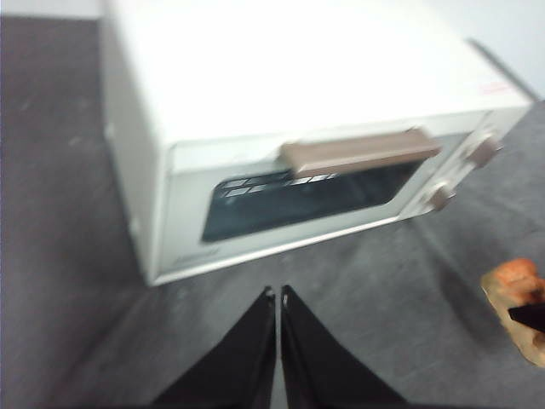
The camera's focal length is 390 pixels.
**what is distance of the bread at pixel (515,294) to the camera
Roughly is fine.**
37 cm

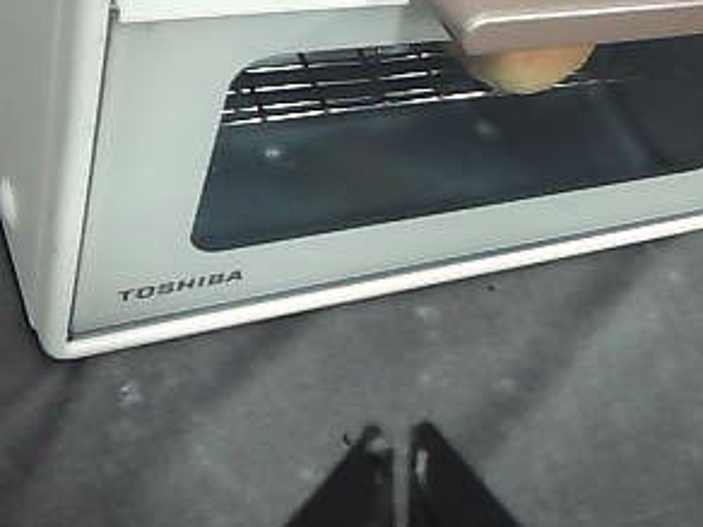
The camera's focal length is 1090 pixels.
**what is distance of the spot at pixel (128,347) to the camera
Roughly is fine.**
40 cm

